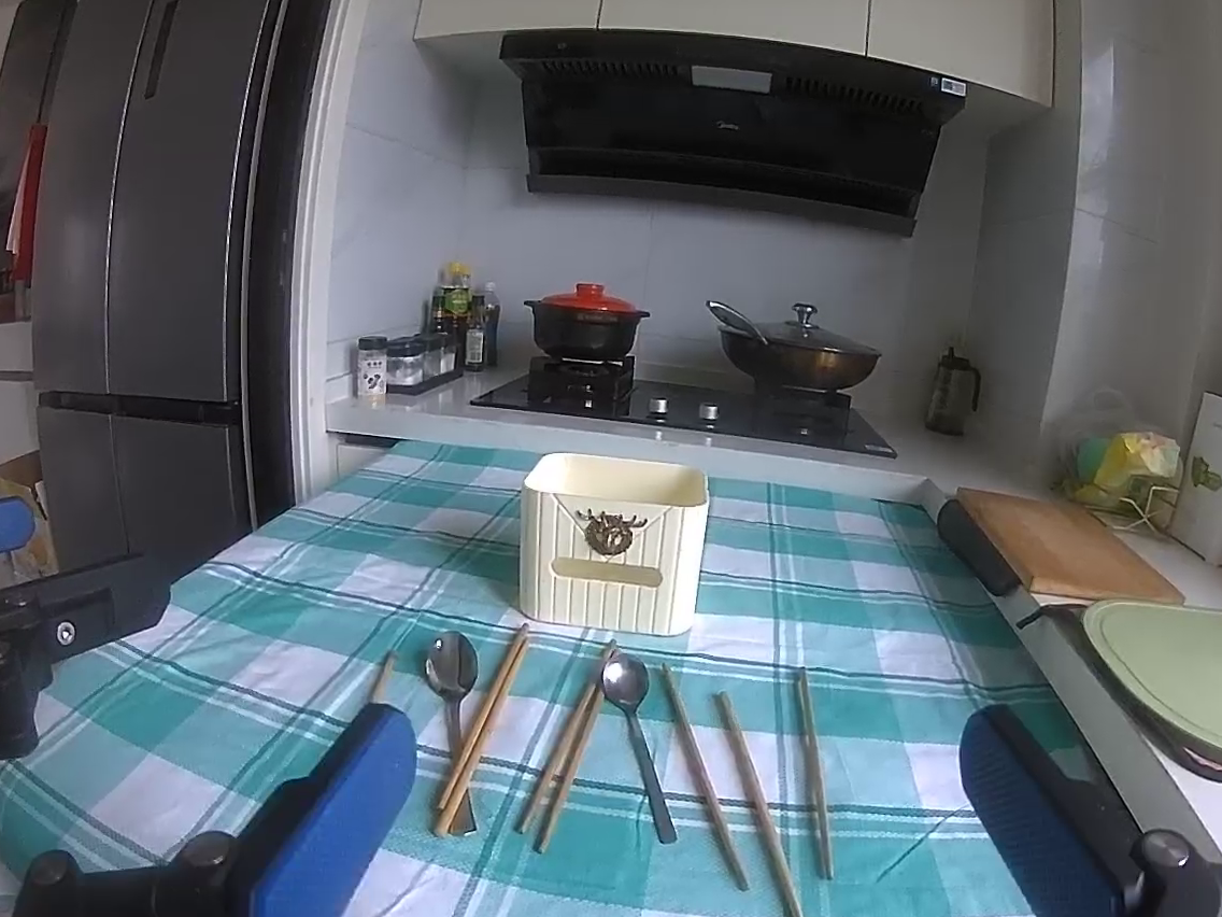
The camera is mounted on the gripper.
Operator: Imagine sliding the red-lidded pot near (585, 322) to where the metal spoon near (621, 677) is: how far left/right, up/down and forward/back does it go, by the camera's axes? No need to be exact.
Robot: 14 centimetres right / 48 centimetres down / 71 centimetres back
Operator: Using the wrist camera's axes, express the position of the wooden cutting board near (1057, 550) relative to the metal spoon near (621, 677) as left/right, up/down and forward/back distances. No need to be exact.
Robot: 49 centimetres right / 8 centimetres up / 20 centimetres forward
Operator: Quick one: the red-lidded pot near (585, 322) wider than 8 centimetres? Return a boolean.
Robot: true
